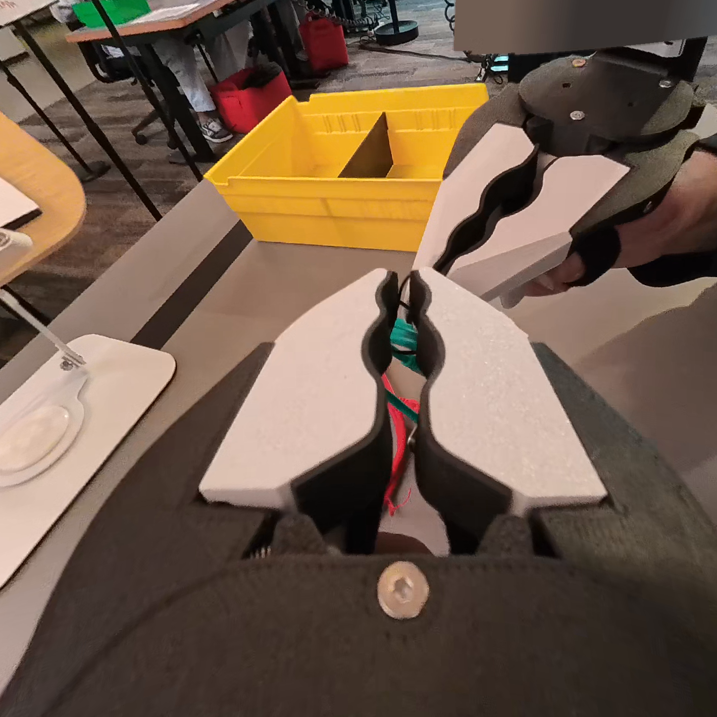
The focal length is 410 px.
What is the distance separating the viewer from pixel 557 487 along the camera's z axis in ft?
0.210

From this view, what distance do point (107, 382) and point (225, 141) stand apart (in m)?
2.648

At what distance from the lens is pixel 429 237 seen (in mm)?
151

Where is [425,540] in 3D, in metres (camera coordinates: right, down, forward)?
(0.048, 0.117, 0.284)

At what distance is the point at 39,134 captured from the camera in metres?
3.541

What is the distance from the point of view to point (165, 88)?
2.119 meters

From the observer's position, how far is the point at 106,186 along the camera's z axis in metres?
2.583

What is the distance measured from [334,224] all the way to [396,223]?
7.8 cm

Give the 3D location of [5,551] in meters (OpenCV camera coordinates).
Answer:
(-0.263, 0.140, 0.367)

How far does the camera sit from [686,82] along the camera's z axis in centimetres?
14.2

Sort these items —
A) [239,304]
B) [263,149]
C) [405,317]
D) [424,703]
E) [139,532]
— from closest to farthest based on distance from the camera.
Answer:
[424,703] < [139,532] < [405,317] < [239,304] < [263,149]

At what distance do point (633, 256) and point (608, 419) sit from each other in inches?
7.70

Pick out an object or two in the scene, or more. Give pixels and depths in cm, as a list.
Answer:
- yellow bin (341,201): 41.2 cm

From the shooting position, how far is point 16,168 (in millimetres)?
326

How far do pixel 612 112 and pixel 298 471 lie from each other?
0.597 ft

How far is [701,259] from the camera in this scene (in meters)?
0.234

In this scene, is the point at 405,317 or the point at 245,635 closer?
the point at 245,635

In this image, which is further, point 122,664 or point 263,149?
point 263,149
